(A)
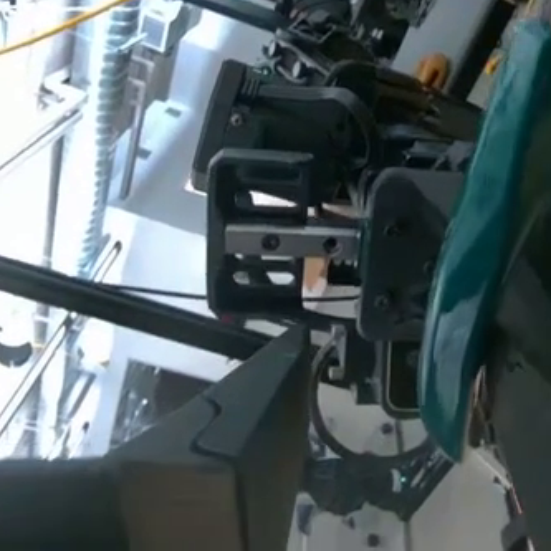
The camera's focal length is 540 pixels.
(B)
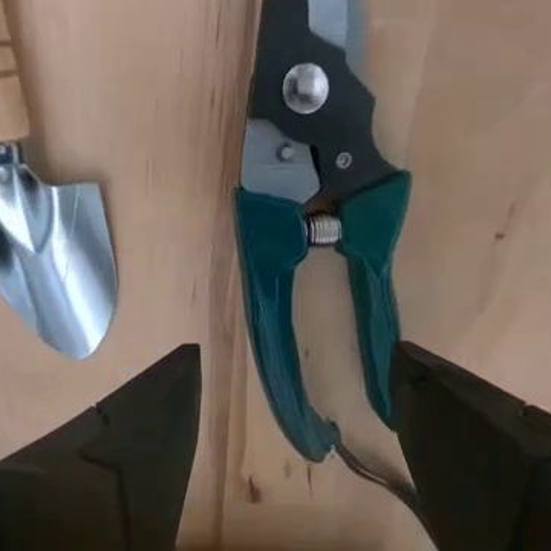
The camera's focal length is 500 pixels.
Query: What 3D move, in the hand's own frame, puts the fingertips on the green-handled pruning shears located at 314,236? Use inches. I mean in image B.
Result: 0.3 right, 0.7 up and 1.6 forward
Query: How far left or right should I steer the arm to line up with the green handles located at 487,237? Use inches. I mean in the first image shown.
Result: 0.6 right
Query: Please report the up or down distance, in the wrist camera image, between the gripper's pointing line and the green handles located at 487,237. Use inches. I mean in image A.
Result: 1.0 up
